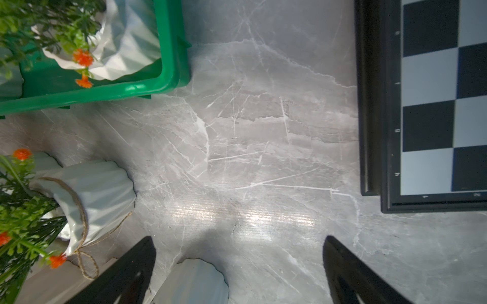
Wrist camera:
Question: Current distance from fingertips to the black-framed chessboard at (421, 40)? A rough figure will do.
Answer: It's 19 centimeters.

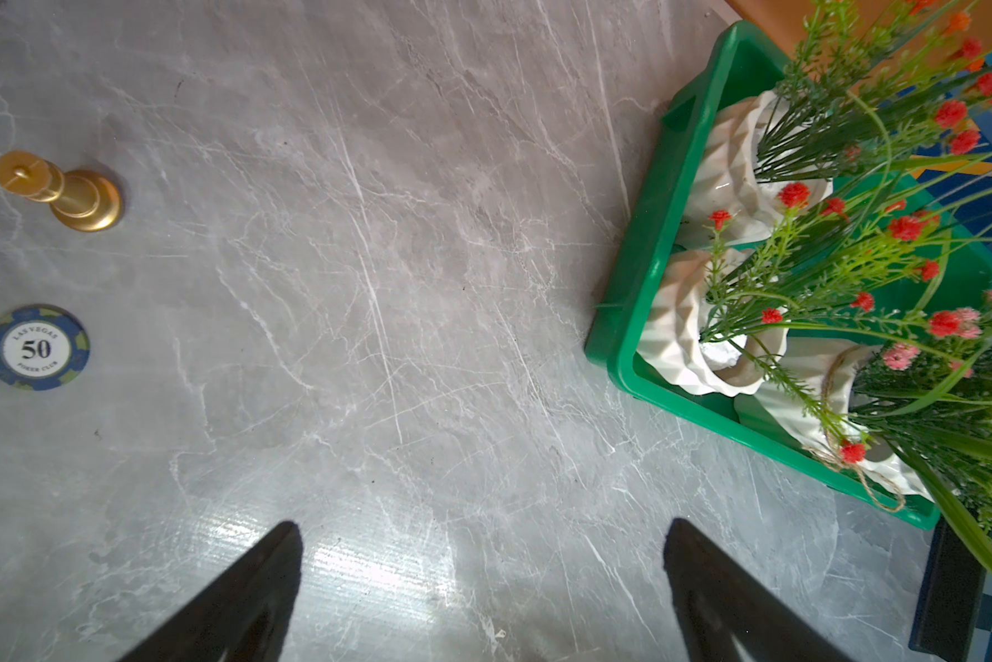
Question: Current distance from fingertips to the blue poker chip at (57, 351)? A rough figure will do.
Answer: It's 25 centimeters.

